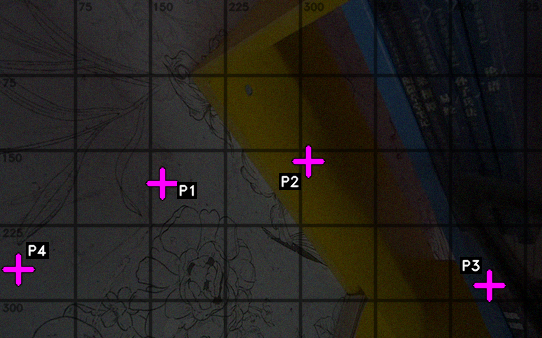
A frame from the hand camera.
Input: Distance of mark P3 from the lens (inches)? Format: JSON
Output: {"answer_in": 12.4}
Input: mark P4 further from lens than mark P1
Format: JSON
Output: {"answer": false}
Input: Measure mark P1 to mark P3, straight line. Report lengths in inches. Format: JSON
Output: {"answer_in": 11.8}
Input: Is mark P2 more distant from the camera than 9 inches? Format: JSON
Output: {"answer": true}
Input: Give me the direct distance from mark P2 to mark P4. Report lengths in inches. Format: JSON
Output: {"answer_in": 10.4}
